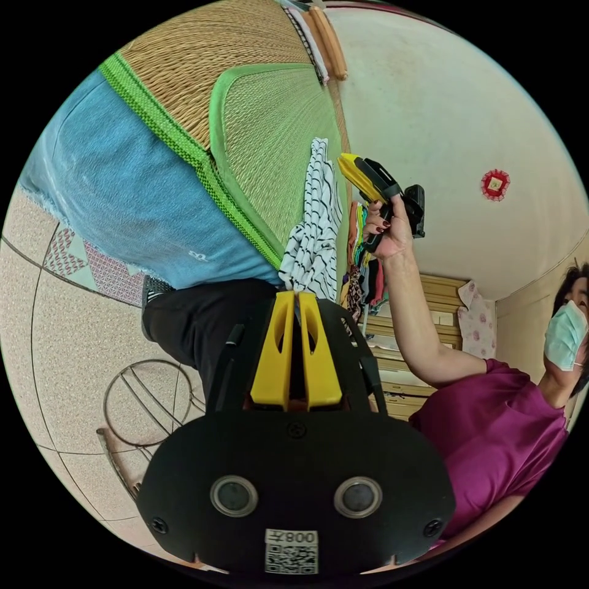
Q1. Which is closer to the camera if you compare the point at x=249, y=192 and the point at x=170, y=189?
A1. point at x=170, y=189

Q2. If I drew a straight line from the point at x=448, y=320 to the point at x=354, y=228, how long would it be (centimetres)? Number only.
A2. 160.4

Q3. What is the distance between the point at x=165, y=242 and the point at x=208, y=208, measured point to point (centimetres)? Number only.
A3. 4.8

